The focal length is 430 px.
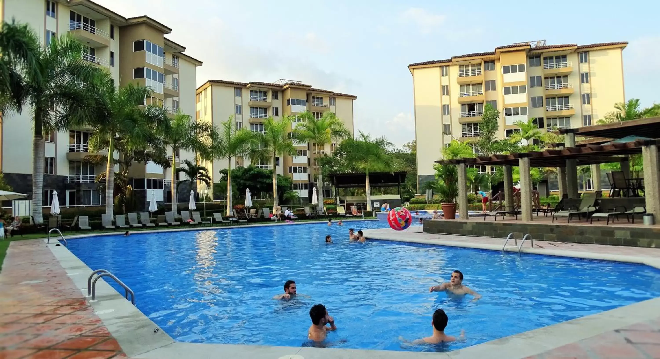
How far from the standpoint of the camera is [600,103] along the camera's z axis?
48.2 meters

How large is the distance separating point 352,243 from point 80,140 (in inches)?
1177

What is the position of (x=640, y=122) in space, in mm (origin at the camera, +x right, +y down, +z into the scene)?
(10611, -1951, 14602)

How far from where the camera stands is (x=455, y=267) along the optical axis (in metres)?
11.4

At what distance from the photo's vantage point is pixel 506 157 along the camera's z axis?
15938 mm

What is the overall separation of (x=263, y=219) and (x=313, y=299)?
22.2m

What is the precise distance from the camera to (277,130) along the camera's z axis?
113 ft

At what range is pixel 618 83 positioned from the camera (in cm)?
4797

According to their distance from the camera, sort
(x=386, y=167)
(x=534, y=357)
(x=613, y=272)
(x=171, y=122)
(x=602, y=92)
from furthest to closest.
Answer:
(x=602, y=92)
(x=386, y=167)
(x=171, y=122)
(x=613, y=272)
(x=534, y=357)

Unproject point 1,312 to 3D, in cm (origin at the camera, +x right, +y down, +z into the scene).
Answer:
(-465, 189, 605)

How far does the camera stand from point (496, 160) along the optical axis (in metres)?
16.3

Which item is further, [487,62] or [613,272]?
[487,62]

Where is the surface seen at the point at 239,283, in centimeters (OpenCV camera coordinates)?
(-219, 250, 1027)

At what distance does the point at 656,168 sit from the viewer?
12.4 metres

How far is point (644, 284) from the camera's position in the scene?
8242 millimetres

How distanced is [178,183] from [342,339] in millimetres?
38232

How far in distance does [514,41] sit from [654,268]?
155ft

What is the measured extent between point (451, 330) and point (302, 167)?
178 ft

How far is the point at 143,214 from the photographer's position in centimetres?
2588

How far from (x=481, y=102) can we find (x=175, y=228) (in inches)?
1540

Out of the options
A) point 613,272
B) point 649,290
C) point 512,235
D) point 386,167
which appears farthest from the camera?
point 386,167

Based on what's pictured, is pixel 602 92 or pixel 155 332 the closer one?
pixel 155 332

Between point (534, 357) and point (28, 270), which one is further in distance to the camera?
point (28, 270)
